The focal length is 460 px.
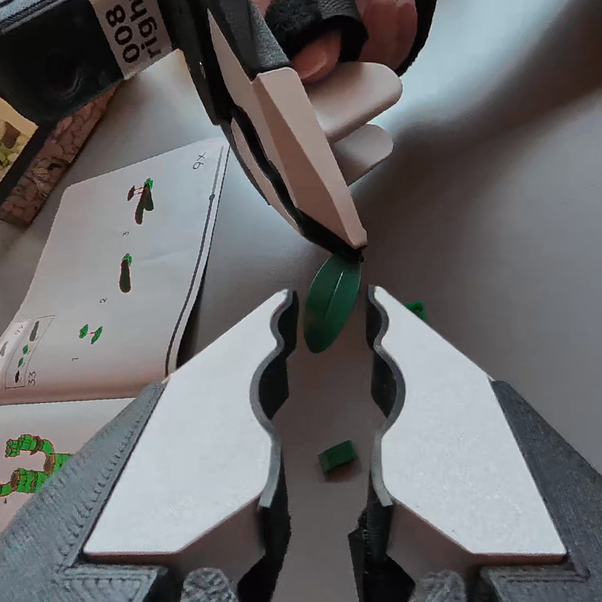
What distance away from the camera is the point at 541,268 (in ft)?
0.604

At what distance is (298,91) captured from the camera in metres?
0.157

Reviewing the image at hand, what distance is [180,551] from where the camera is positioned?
0.207 feet

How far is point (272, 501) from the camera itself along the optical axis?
0.230 feet

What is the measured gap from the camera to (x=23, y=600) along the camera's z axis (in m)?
0.059

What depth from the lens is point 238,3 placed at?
161 millimetres

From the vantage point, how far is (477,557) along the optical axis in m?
0.059
